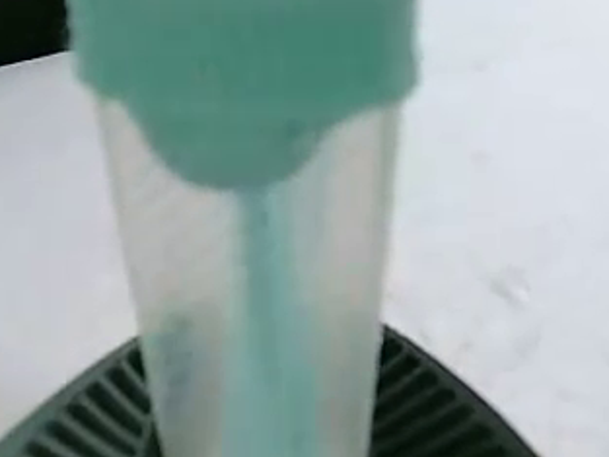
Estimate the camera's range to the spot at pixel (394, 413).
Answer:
11.2 centimetres.
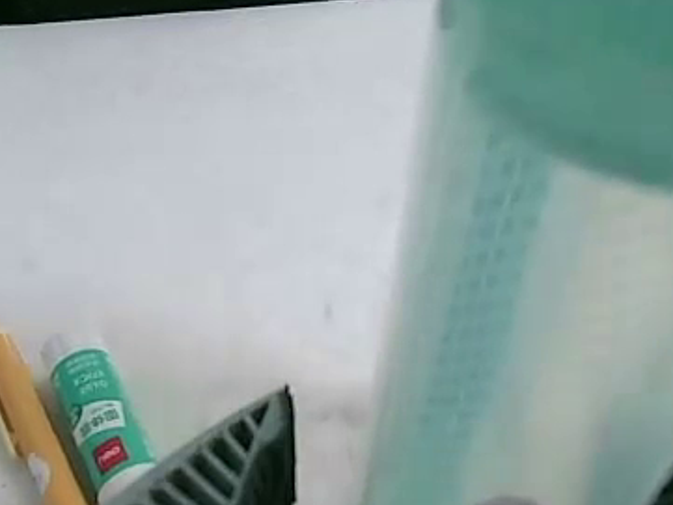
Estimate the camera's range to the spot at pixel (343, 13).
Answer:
45.8 centimetres.
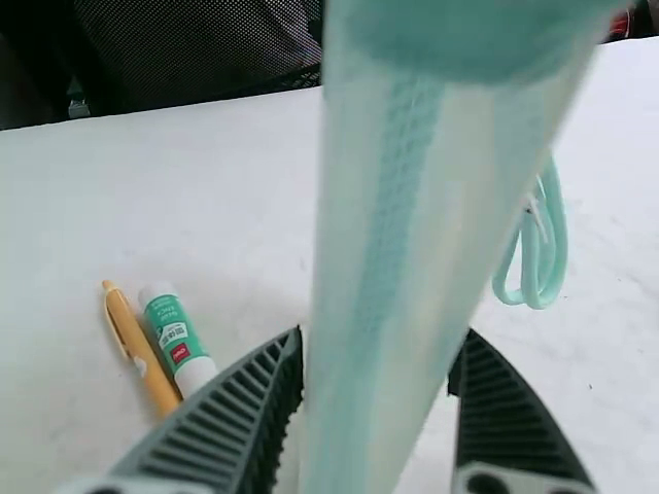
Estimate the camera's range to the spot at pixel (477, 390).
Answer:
10.0 centimetres.
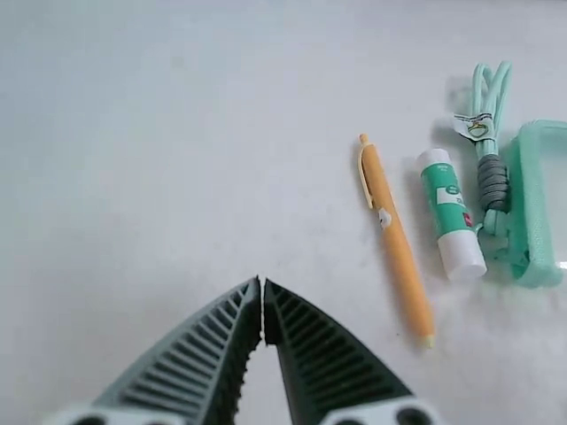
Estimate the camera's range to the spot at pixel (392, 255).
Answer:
25.0 centimetres.
